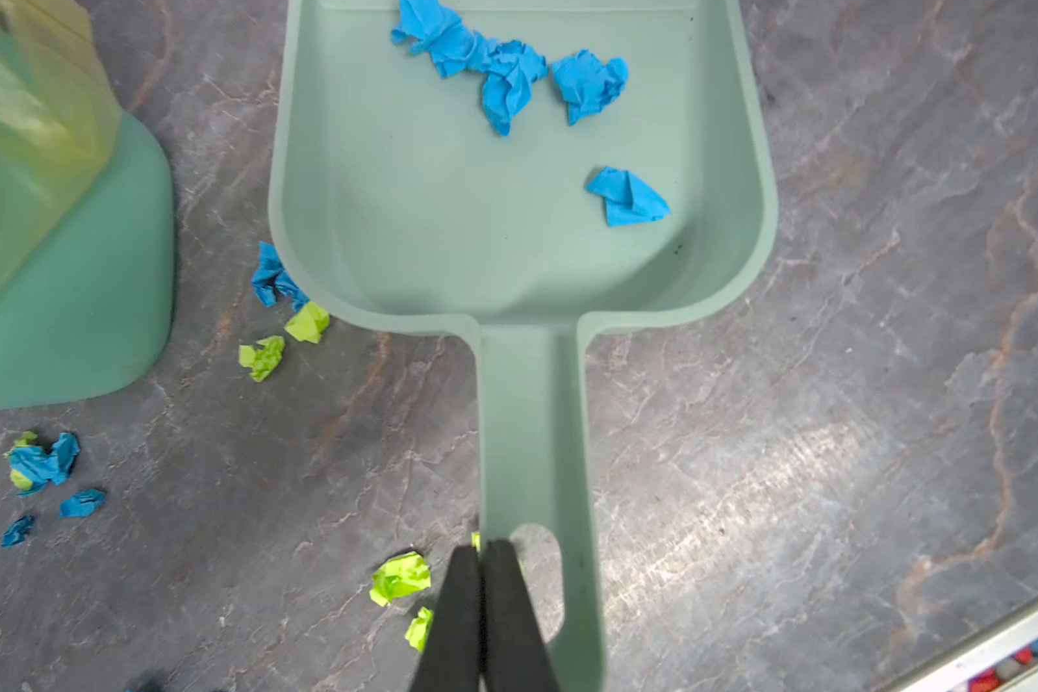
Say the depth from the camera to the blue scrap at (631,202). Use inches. 5.8in
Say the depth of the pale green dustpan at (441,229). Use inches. 6.0in
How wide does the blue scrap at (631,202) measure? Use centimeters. 2.2cm
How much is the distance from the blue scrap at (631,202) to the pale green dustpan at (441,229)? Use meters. 0.065m
